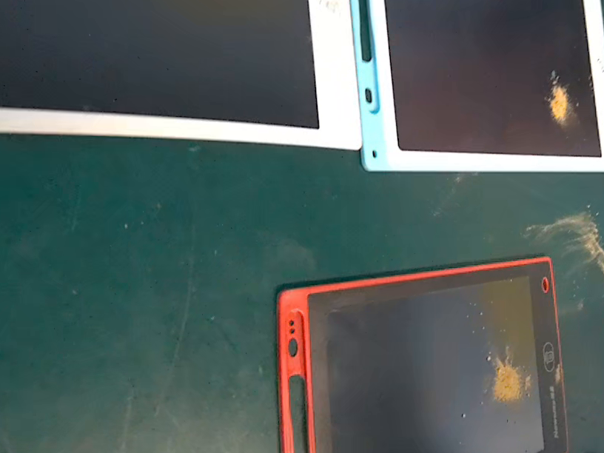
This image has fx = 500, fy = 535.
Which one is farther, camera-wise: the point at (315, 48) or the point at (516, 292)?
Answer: The point at (516, 292).
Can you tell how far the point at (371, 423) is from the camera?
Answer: About 28.6cm.
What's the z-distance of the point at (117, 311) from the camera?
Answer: About 24.3cm.
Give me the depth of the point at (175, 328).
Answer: About 25.1cm.
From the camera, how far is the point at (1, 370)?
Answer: About 22.9cm.
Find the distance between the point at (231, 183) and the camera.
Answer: About 26.1cm.
